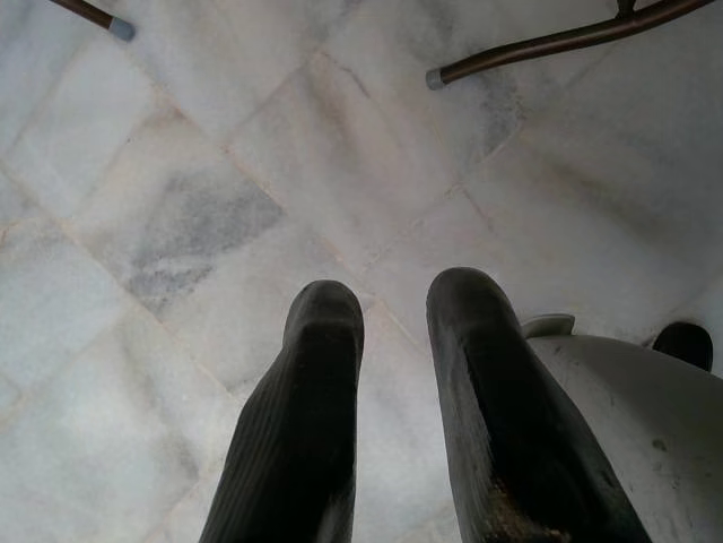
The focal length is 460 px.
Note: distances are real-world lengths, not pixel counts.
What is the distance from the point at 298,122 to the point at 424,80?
0.182 m

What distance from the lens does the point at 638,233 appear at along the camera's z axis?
59.4 centimetres

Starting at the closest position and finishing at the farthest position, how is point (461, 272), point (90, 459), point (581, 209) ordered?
point (461, 272), point (581, 209), point (90, 459)

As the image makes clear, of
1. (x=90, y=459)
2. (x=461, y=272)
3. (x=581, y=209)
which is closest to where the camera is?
(x=461, y=272)

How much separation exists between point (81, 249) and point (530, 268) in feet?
2.128

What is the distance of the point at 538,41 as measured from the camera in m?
0.588

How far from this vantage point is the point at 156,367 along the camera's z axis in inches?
26.78

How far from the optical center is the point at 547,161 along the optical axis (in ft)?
1.988

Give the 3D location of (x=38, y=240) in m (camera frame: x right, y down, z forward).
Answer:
(-0.492, -0.042, 0.691)

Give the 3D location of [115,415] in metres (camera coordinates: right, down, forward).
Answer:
(-0.375, 0.222, 0.689)

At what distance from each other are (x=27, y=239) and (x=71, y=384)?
0.229 meters

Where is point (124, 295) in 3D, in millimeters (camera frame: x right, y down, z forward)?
(-357, 41, 682)

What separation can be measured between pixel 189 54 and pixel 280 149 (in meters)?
0.194

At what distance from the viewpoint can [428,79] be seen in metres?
0.620

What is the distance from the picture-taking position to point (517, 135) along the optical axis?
23.97 inches

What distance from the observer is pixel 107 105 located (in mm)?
674

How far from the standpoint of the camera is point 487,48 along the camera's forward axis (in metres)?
0.610

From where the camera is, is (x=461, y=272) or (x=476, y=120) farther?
(x=476, y=120)

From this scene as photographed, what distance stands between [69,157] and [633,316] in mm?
831

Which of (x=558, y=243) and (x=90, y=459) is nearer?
(x=558, y=243)

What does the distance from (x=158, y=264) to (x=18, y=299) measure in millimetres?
235

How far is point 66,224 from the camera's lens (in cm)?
68.5
